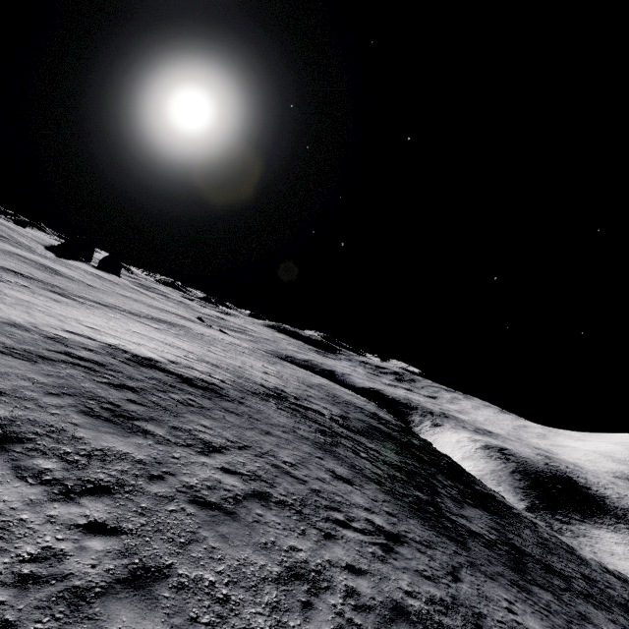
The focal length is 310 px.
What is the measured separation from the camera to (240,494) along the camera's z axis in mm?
8234

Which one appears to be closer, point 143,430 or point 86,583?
point 86,583

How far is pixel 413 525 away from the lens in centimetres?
1261

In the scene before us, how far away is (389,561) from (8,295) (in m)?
22.5

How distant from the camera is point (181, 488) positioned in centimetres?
732

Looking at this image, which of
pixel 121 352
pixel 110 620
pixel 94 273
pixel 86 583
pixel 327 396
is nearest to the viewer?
pixel 110 620

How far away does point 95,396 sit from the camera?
9.69 metres

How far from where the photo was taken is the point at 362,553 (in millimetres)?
8609

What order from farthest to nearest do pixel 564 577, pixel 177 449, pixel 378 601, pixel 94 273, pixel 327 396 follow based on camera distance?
pixel 94 273
pixel 327 396
pixel 564 577
pixel 177 449
pixel 378 601

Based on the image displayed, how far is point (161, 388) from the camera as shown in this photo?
1281 centimetres

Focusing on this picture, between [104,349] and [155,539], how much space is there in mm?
11517

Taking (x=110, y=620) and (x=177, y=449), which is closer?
(x=110, y=620)

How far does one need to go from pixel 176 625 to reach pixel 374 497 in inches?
407

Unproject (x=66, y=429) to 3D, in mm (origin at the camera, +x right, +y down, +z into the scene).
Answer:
(-5872, 2732, 7441)

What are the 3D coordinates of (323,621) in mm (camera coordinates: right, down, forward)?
(171, 5630, 5766)

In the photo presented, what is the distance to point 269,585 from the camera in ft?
19.4

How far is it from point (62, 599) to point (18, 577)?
2.08ft

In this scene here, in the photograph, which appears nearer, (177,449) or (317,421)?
(177,449)

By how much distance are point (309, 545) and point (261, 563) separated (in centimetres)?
178

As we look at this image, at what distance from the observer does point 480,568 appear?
40.3 feet

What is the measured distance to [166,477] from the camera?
24.6ft

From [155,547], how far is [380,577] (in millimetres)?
5786

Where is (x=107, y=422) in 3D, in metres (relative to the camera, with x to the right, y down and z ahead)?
(-5.67, 2.95, 8.62)
